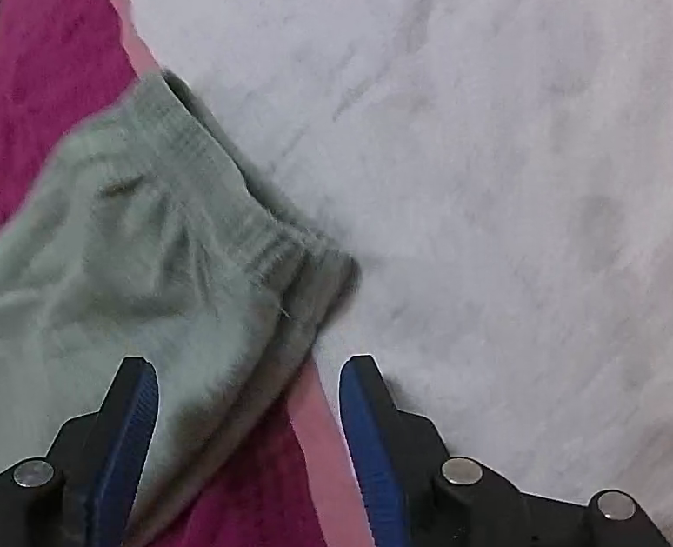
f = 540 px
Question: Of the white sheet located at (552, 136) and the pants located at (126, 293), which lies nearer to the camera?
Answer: I'd say the white sheet.

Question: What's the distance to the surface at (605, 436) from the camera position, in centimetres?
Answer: Looks like 10.2 centimetres.

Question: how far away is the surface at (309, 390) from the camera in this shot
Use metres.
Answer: It's about 0.140 metres away.

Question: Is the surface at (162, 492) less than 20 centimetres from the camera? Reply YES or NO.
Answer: YES

